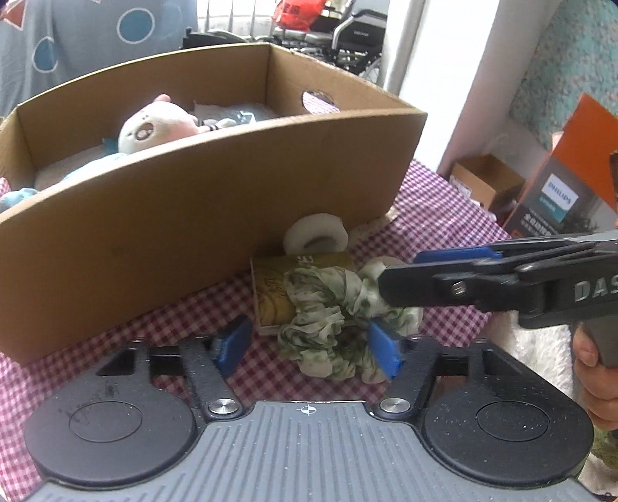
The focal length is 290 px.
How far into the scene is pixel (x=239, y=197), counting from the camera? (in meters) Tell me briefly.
Along the camera's viewing axis, pixel (x=239, y=197) is 0.157 m out.
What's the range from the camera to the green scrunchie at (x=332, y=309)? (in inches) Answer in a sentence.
Measured from the camera, the green scrunchie at (x=332, y=309) is 6.2 in away.
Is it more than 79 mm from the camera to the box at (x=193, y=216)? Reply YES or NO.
YES
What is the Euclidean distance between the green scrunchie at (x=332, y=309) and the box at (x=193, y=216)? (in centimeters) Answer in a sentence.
In the real scene, the green scrunchie at (x=332, y=309) and the box at (x=193, y=216) are separated by 9.1 cm, point to point.
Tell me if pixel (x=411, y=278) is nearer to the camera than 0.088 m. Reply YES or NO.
NO
